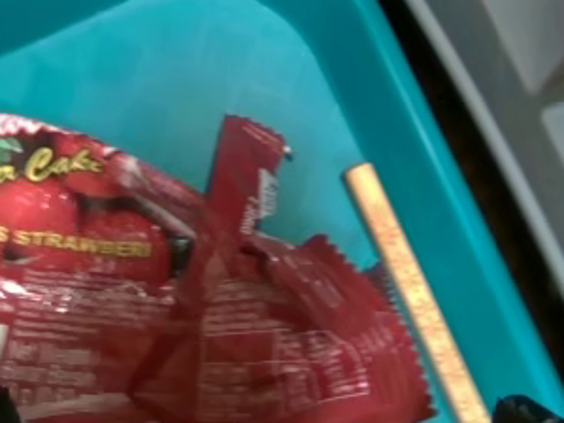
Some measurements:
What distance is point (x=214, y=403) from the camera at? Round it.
13 cm.
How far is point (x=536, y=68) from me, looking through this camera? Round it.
11 cm.
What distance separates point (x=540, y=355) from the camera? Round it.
15 cm.
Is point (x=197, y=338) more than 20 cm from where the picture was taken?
No.
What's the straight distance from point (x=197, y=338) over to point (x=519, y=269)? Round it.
9 cm.
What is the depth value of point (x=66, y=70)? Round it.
15 cm.
